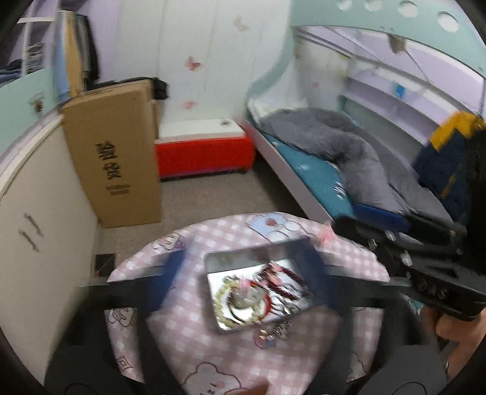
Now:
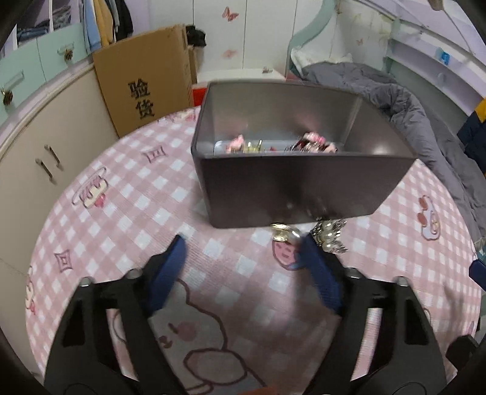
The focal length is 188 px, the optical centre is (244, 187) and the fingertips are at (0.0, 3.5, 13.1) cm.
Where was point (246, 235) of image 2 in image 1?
[239, 337]
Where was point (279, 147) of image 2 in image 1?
[248, 273]
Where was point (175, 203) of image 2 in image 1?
[193, 323]
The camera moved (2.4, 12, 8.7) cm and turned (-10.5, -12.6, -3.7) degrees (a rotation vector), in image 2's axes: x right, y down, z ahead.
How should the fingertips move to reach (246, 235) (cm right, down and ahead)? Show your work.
Same point in image 1: (239, 337)
Lens distortion: too large to triangulate
Estimated depth ≈ 12.6 cm
Right of the camera = (x - centre x) × depth / focal length = (246 - 244) × 12.6 / 188 = 0.1 cm
Down from the camera = (y - centre y) × depth / focal length = (235 - 187) × 12.6 / 188 = 3.2 cm
From the fingertips = (right, down, depth) - fingertips = (0.1, 3.2, 12.6) - (0.0, 3.5, 13.1) = (0.1, -0.3, -0.5) cm
Between the fingers? yes
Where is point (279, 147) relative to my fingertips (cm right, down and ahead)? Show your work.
Same point in image 1: (248, 273)
Lens distortion: too large to triangulate
Estimated depth ≈ 17.8 cm
Right of the camera = (x - centre x) × depth / focal length = (279 - 244) × 17.8 / 188 = 3.3 cm
Down from the camera = (y - centre y) × depth / focal length = (147 - 187) × 17.8 / 188 = -3.8 cm
From the fingertips = (right, down, depth) - fingertips = (3.3, -3.8, 17.8) - (0.0, 3.5, 13.1) = (3.3, -7.3, 4.7) cm
Between the fingers? no
